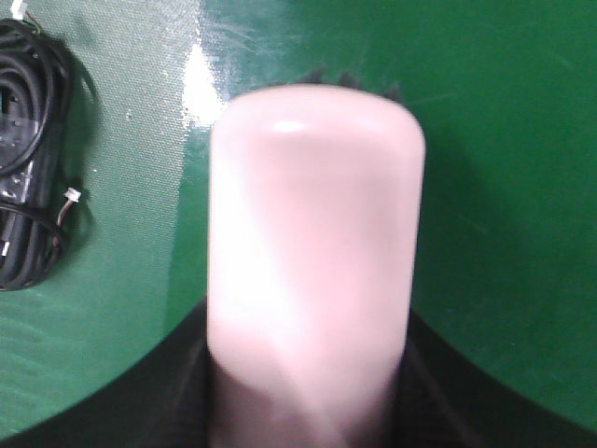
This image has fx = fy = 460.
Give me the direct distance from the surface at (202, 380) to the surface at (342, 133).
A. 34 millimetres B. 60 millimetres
B
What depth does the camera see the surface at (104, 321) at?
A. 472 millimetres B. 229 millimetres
B
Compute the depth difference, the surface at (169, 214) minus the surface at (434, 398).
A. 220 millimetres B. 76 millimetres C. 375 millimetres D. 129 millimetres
D
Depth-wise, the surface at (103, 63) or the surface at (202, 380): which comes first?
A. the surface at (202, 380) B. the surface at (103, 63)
A
